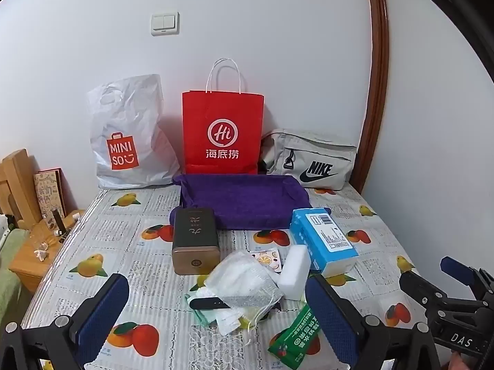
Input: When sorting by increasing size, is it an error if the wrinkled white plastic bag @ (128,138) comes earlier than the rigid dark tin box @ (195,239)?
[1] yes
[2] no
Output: [1] yes
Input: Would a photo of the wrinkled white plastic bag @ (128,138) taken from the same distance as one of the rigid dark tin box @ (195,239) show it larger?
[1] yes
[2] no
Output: [1] yes
